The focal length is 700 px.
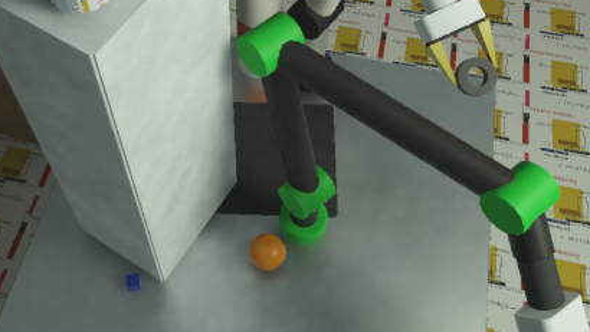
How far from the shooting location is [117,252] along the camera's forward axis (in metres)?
1.21

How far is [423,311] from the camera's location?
1201mm

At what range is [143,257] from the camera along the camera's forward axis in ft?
3.74

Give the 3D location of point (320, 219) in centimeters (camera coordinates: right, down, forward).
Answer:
(4.1, 9.0, 122.8)

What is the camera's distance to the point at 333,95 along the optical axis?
90.1 centimetres

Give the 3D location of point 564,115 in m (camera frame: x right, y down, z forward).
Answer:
(0.872, -0.169, 2.385)

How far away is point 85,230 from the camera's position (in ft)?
4.02

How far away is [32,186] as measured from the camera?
2.15 m

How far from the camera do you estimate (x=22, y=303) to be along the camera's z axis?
1.16 metres

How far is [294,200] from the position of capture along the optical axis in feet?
3.67

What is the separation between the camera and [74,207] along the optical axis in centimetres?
114.1

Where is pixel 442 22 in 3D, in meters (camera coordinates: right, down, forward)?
(0.224, -0.221, 1.088)
